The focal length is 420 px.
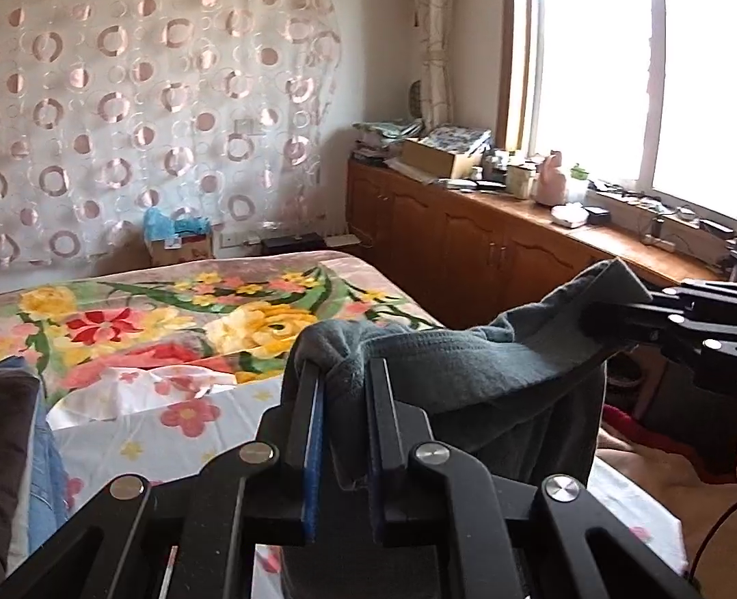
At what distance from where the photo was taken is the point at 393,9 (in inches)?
81.32

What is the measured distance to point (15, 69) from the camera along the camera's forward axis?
117.6 cm

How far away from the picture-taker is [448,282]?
1.94 meters

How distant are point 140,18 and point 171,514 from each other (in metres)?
2.14

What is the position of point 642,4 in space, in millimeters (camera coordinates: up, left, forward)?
(1223, -1208, 1190)

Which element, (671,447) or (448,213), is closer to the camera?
(671,447)

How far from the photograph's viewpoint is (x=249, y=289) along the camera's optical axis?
52.95 inches

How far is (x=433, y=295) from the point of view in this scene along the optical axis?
80.04 inches

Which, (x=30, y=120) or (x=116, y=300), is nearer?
(x=116, y=300)

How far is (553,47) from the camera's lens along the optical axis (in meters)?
1.66

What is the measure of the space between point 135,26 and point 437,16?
1.54 metres

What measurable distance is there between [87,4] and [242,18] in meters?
0.78

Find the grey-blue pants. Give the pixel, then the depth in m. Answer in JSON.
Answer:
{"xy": [459, 358], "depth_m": 0.136}

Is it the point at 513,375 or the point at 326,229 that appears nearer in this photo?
the point at 513,375

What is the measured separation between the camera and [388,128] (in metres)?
2.17

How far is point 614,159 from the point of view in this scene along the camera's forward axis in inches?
62.93

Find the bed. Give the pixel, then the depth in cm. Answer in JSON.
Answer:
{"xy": [192, 427], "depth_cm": 42.9}

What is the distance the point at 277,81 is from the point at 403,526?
7.291ft

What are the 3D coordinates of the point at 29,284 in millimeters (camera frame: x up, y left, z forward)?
(47, 1682, 1612)
